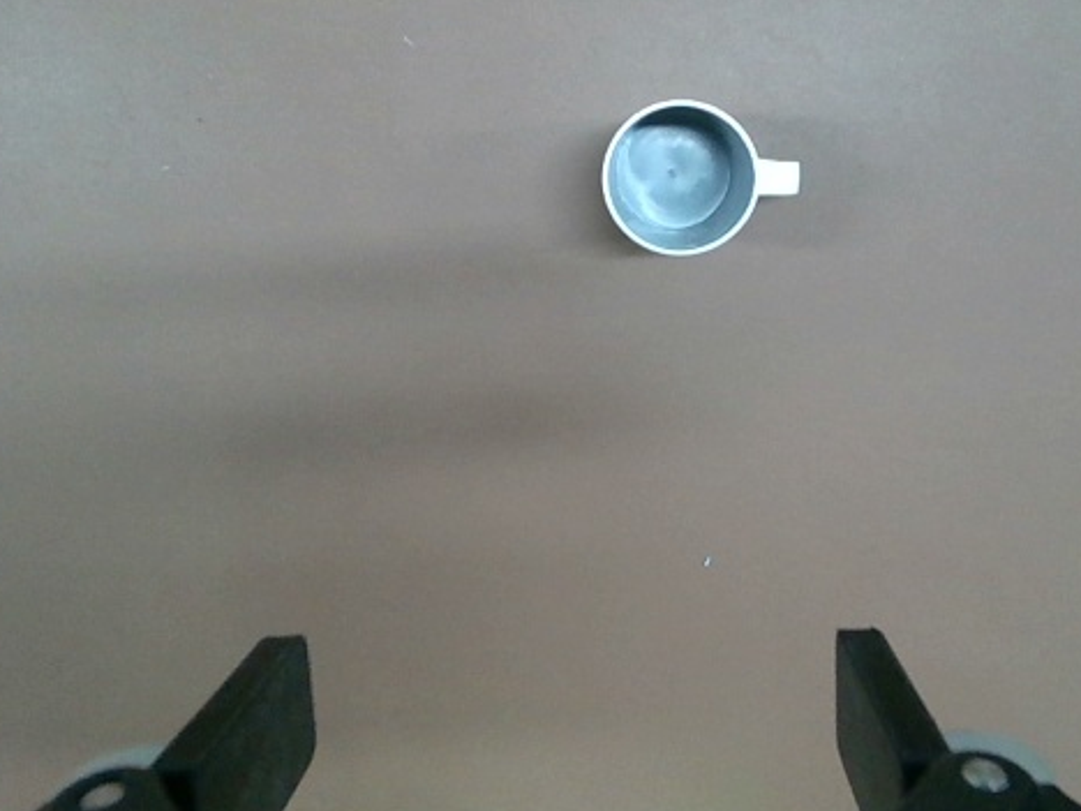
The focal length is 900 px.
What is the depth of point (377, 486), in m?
0.608
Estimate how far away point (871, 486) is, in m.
0.607
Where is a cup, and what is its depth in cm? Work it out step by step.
Pixel: (684, 179)
Edges: (617, 134), (745, 222)
Span in pixels = sqrt((745 - 617)^2 + (222 - 134)^2) = 155 px
Physical span: about 9.7 cm
Depth = focal length * physical span / span in pixels = 900 * 9.7 / 155 = 56.3 cm
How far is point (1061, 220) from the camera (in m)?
0.570
